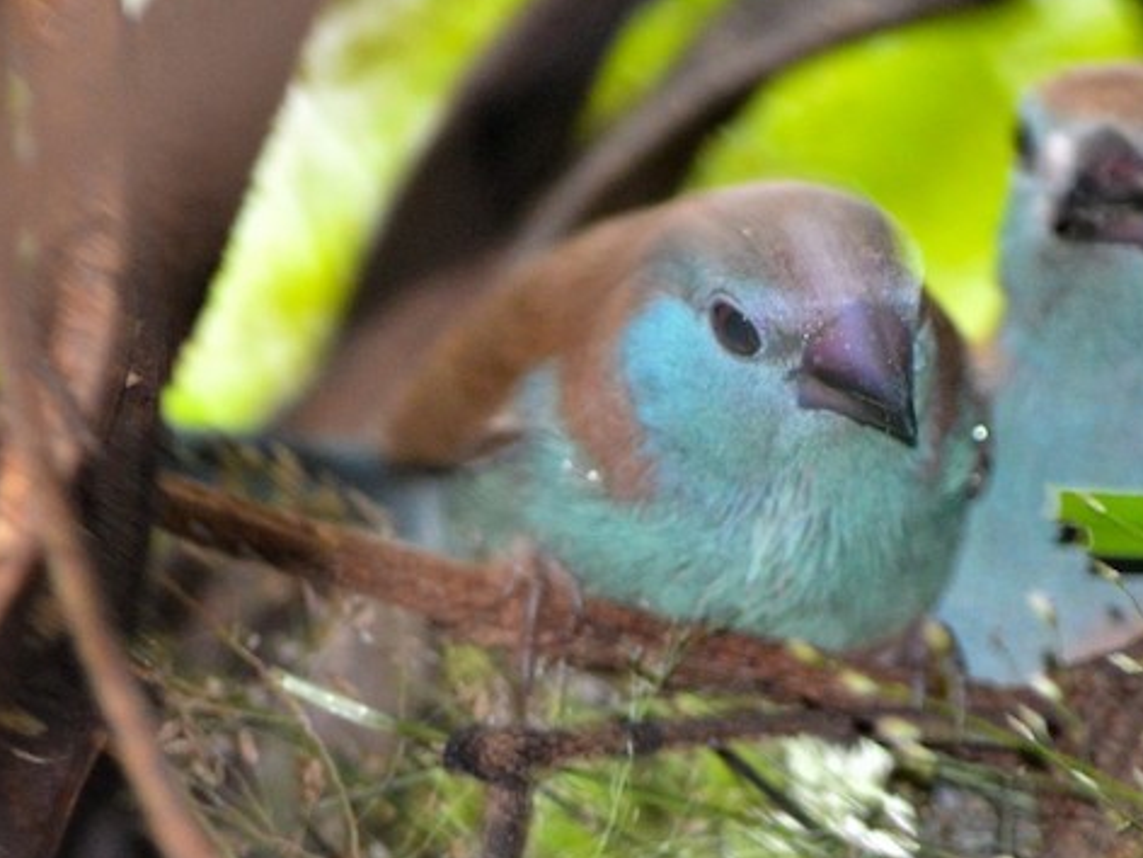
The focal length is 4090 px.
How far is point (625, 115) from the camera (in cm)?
56.5
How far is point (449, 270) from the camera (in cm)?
58.9
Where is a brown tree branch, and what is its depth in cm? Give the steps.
Location: (572, 626)
Opposite edges: (161, 512), (1042, 730)
Apparent size = √((1042 - 161)² + (730 - 512)²) = 908 px
True size ≈ 9.9 cm
Distance from the camera = focal length × true size / apparent size = 4090 × 9.9 / 908 = 44.6 cm
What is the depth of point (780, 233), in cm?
51.9
